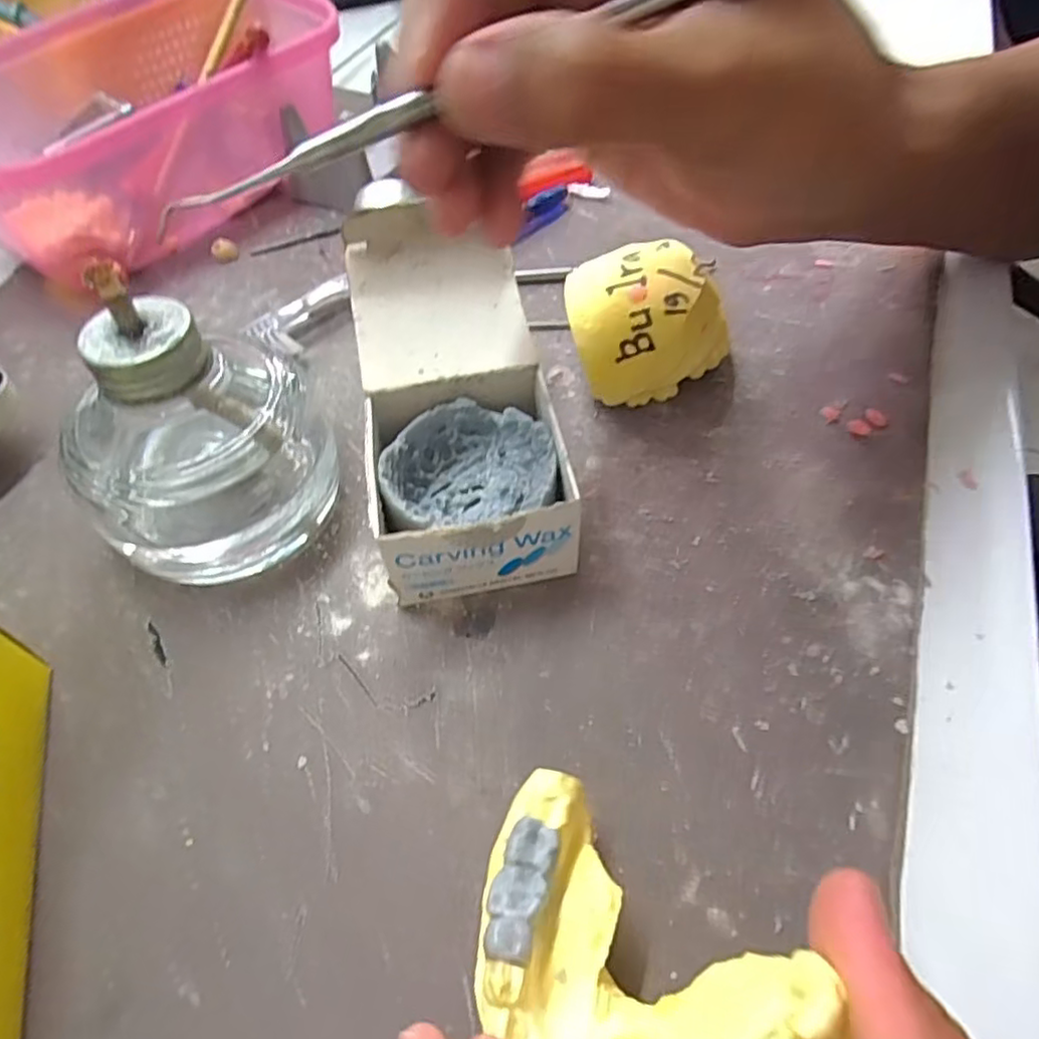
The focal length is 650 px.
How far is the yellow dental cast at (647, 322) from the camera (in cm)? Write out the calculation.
Endpoints: (620, 247), (669, 400)
True size ≈ 5.7 cm
Apparent size = √((669 - 620)² + (400 - 247)²) = 161 px
Depth = focal length · true size / apparent size = 650 · 5.7 / 161 = 23.0 cm
